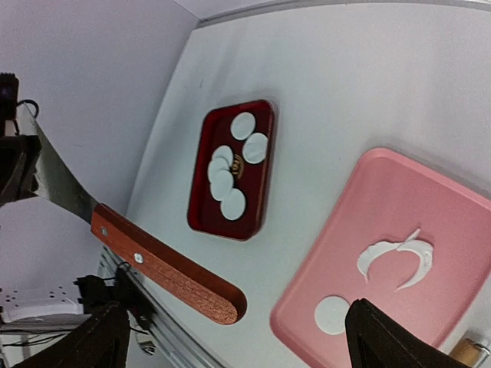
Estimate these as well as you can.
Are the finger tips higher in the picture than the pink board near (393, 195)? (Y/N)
N.
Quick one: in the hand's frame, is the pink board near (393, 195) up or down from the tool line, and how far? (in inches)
For the arm to point straight at the pink board near (393, 195), its up/down shift in the gripper's own frame is 2.2 in down.
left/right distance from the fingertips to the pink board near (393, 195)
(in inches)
The off-center distance of the pink board from the gripper centerline is 7.5 in right.
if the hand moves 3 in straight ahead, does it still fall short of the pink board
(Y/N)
Y
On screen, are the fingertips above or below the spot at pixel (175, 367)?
In the 2D image, the fingertips are above the spot at pixel (175, 367).
